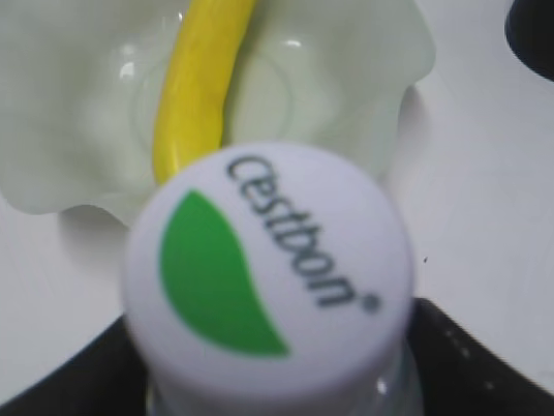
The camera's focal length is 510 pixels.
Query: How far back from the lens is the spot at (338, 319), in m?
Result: 0.065 meters
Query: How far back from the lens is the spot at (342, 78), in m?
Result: 0.270 meters
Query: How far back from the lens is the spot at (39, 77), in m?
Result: 0.259 meters
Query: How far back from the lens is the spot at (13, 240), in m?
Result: 0.250 meters
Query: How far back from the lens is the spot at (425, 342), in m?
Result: 0.101 meters
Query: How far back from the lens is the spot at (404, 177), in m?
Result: 0.261 meters
